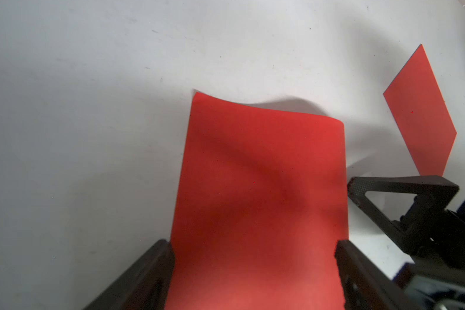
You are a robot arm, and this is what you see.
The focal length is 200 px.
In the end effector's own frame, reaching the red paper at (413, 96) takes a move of 194 millimetres right, 20 millimetres up and 172 millimetres forward.
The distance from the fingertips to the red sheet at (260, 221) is 18 millimetres.
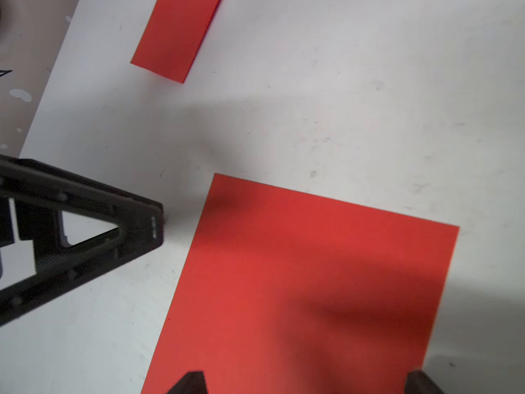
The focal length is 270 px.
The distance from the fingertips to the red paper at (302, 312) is 35 millimetres.
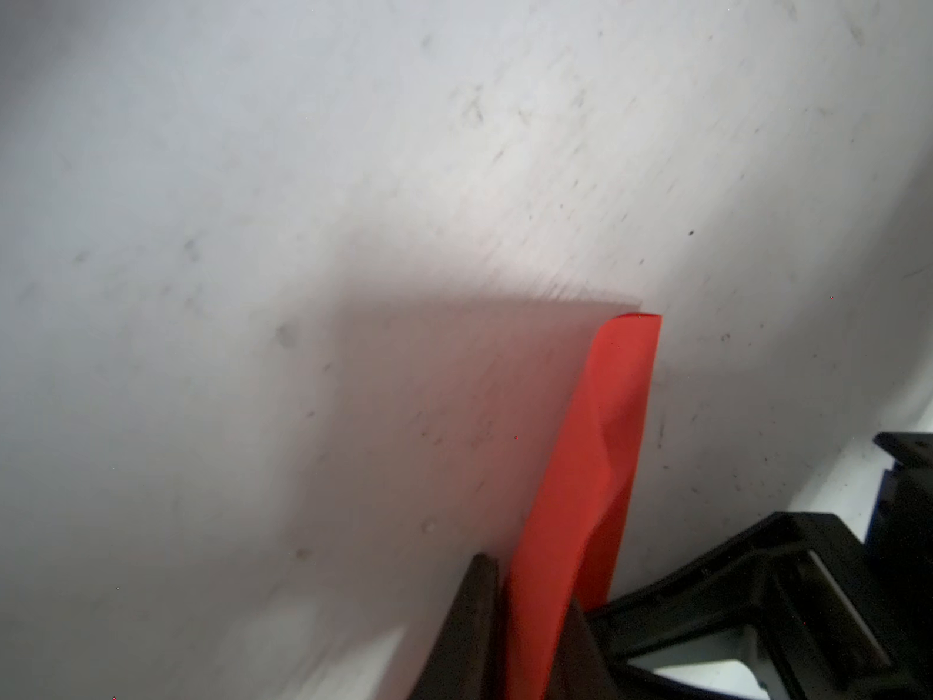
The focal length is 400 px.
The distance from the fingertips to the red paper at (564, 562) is 16 millimetres.
